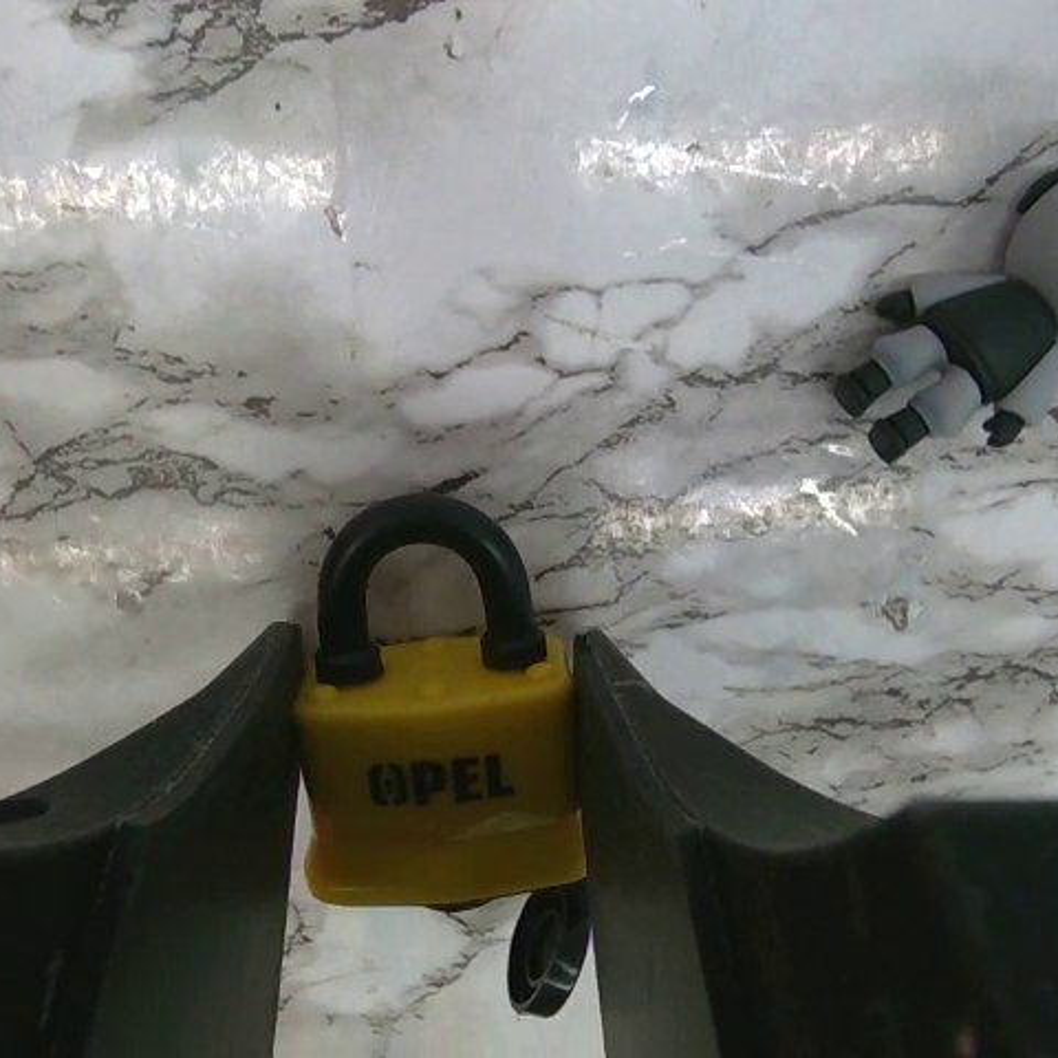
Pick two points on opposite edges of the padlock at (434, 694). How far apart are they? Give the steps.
True size ≈ 6.4 cm
Opposite edges: (421, 494), (448, 903)
Size in pixels = √((448 - 421)² + (903 - 494)²) = 410 px
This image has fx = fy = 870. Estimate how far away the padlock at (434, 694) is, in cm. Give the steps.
Distance = focal length × true size / size in pixels = 870 × 6.4 / 410 = 13.6 cm
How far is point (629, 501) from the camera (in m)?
0.147
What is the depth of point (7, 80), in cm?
12.0
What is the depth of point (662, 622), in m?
0.155
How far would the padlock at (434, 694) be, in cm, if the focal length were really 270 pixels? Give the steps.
Distance = focal length × true size / size in pixels = 270 × 6.4 / 410 = 4.2 cm
